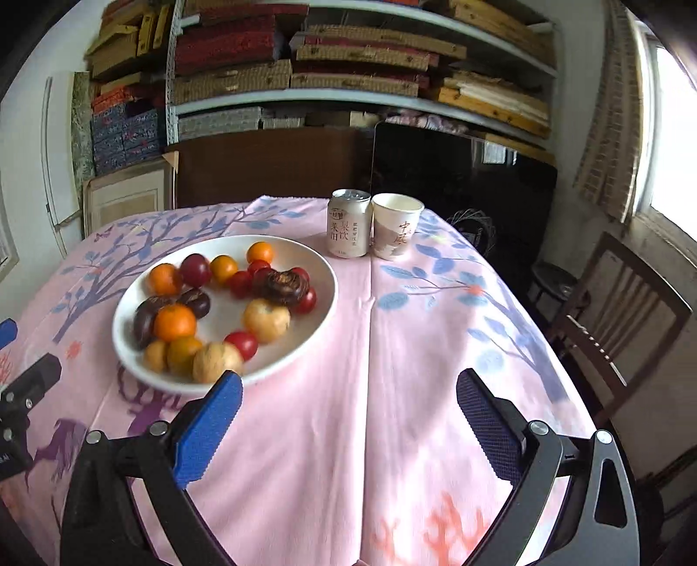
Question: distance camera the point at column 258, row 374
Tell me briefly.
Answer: I'd estimate 18.0 centimeters.

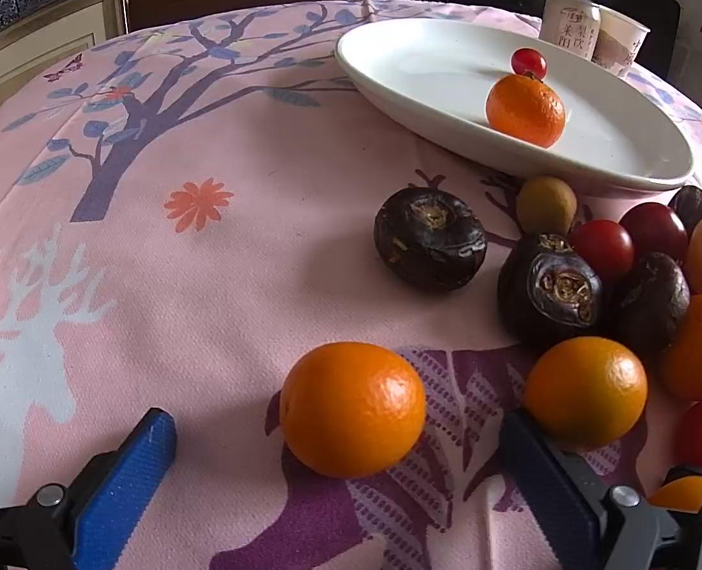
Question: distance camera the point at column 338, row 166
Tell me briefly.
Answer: I'd estimate 18.6 centimeters.

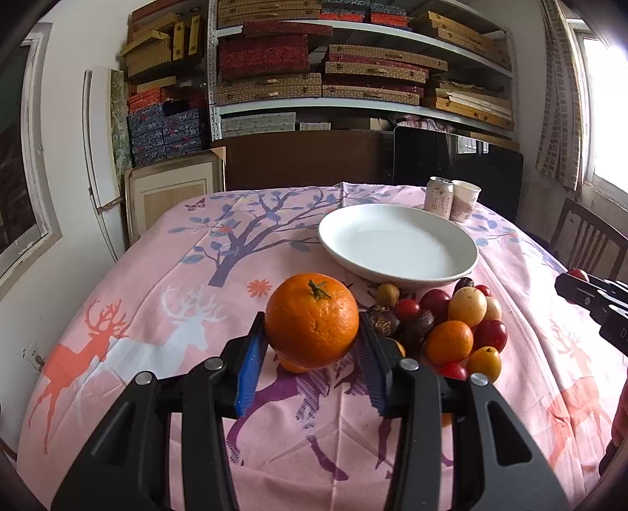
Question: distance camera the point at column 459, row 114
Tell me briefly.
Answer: I'd estimate 97.7 centimeters.

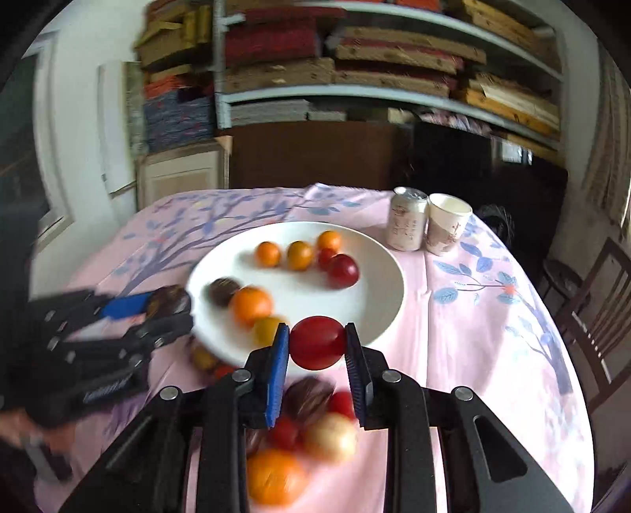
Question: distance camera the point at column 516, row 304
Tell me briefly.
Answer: I'd estimate 24.7 centimeters.

